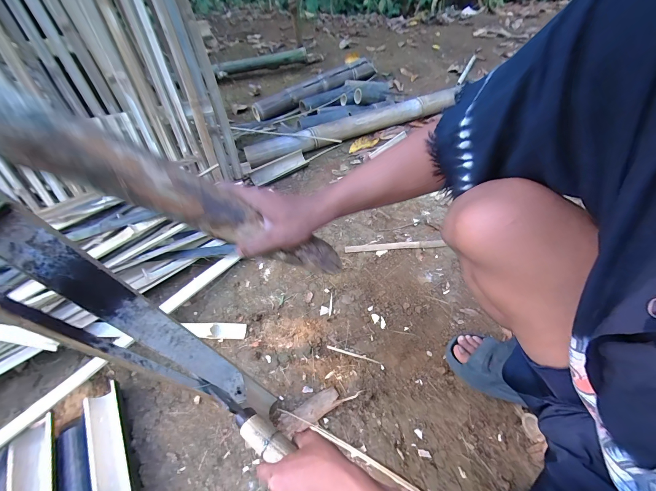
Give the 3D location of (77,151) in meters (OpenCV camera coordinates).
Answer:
(-0.213, -0.080, 0.238)

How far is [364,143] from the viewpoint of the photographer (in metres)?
1.23

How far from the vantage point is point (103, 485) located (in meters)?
0.50

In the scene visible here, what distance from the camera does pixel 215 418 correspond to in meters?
0.58

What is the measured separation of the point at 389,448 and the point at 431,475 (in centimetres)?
8.1

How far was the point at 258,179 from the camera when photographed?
1.10 m

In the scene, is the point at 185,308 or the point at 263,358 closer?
the point at 263,358

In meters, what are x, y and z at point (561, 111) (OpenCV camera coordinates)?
(0.196, -0.113, 0.235)

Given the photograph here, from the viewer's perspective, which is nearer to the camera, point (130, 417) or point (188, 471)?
point (188, 471)

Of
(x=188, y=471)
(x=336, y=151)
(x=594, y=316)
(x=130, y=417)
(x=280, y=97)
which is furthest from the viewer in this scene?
(x=280, y=97)

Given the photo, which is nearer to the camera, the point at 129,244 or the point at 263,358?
the point at 263,358

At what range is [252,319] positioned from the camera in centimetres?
72.0

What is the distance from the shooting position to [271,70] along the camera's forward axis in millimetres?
1813

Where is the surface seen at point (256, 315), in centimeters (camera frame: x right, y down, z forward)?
(-18.5, 18.1, 72.6)

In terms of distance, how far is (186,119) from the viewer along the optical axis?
862 millimetres

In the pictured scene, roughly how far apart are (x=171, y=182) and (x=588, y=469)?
1.791 feet

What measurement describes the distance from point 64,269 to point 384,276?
2.089 feet

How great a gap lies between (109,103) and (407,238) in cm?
100.5

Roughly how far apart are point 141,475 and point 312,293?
0.49 metres

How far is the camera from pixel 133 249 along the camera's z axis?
73.8cm

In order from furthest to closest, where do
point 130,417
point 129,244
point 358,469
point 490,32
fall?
point 490,32, point 129,244, point 130,417, point 358,469

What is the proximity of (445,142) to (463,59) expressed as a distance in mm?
1798

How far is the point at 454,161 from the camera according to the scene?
352 mm
